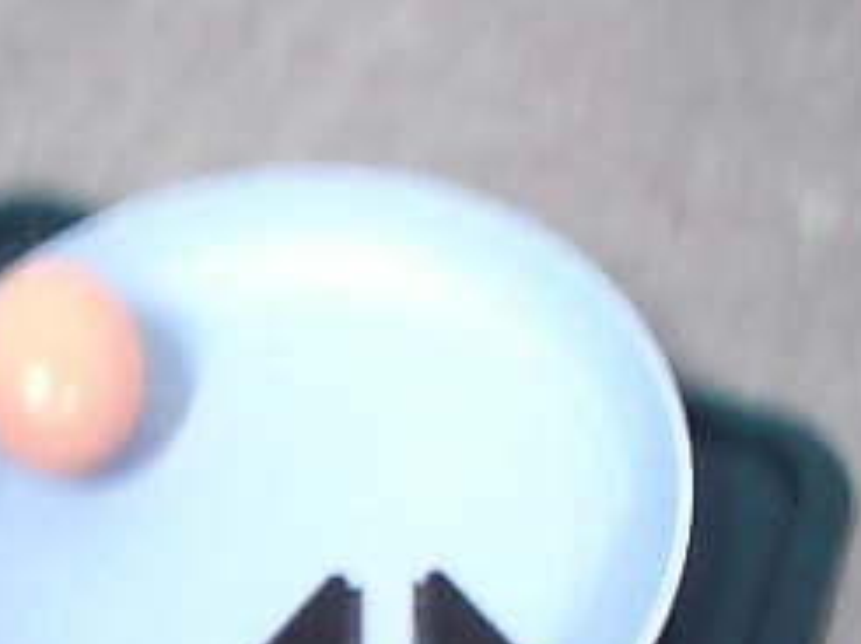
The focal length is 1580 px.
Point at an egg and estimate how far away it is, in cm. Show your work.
Position in the image: (57, 369)
Edge pixels: (56, 260), (56, 474)
Size in the image = 474 - 260 = 214 px
Real size: about 5.5 cm
Depth = focal length * real size / size in the image = 1580 * 5.5 / 214 = 40.6 cm
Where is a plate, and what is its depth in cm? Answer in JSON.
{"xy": [400, 386], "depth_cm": 42.0}
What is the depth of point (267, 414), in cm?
41.8
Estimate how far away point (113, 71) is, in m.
0.536
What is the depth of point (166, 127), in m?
0.514
